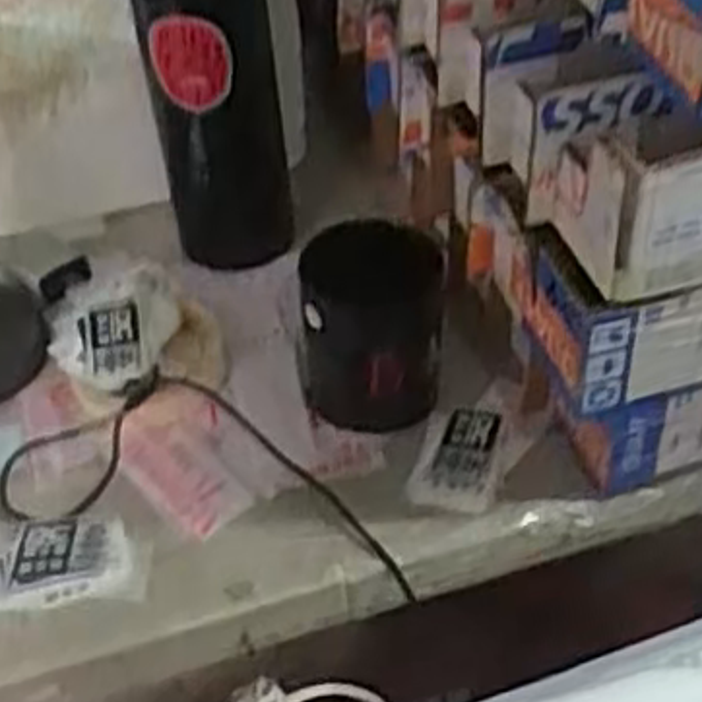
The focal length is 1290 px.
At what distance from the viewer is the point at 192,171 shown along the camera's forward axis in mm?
904

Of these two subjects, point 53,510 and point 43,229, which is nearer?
point 53,510

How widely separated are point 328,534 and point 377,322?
134 millimetres

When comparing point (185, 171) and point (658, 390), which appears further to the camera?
point (185, 171)

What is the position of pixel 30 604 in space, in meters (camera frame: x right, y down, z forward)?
(-0.170, 0.134, 0.683)

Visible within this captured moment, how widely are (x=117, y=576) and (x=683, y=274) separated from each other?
33.8cm

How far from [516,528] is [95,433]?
0.26 meters

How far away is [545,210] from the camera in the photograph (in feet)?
2.05

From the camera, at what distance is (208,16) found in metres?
0.78

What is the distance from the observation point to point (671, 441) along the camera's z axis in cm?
69.1

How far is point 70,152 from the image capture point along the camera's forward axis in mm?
886

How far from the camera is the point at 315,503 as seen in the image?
28.60 inches

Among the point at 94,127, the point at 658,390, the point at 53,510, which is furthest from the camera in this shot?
the point at 94,127

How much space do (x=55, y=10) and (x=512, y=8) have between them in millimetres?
371

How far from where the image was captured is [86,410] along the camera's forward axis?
78.3cm

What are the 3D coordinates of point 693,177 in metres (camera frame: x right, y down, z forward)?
(0.143, -0.072, 0.534)

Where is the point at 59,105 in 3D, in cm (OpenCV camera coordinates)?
(-19.5, -16.4, 88.4)

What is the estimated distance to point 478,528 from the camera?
0.71m

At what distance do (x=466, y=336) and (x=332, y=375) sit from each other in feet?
0.38

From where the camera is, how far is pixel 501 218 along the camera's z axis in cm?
68.5

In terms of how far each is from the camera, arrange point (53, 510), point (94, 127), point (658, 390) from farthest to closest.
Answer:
point (94, 127) → point (53, 510) → point (658, 390)

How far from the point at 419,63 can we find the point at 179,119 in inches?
7.03
